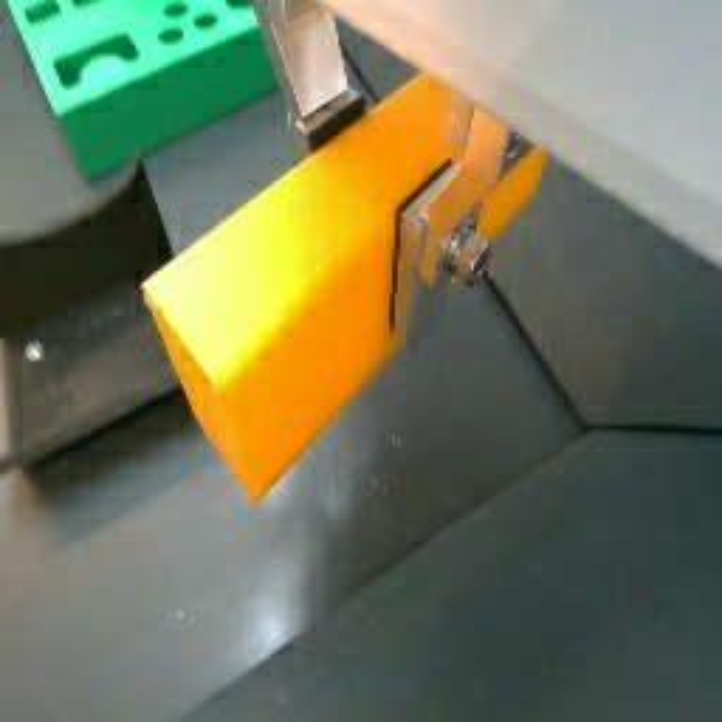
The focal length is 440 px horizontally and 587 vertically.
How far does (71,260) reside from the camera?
0.286 meters

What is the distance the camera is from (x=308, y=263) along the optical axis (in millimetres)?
117

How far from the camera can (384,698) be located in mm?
179

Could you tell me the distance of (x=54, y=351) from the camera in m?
0.291

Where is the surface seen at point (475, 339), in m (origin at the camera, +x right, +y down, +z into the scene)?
(0.086, -0.011, 0.310)

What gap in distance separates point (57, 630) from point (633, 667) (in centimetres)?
26.6

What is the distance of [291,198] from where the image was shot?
12.8 centimetres

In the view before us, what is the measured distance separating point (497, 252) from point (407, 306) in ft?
0.685

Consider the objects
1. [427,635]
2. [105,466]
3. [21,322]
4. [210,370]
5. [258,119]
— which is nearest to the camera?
[210,370]

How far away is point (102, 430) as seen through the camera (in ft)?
0.906

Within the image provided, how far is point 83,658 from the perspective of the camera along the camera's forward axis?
224 millimetres

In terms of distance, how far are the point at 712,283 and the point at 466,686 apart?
0.670ft

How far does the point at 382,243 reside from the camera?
0.417ft

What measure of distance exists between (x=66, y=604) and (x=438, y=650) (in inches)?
7.75

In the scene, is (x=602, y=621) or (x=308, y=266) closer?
(x=308, y=266)

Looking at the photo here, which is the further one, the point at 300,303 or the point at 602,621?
the point at 602,621

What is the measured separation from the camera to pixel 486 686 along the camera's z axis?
16.7 centimetres

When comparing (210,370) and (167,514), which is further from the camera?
(167,514)

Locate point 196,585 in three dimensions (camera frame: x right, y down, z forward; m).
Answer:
(-0.086, 0.092, 0.240)

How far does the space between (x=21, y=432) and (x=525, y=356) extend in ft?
1.075

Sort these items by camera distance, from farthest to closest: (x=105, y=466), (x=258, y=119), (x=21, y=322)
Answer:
(x=258, y=119), (x=21, y=322), (x=105, y=466)

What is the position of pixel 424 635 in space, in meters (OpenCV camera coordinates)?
(0.032, 0.093, 0.196)
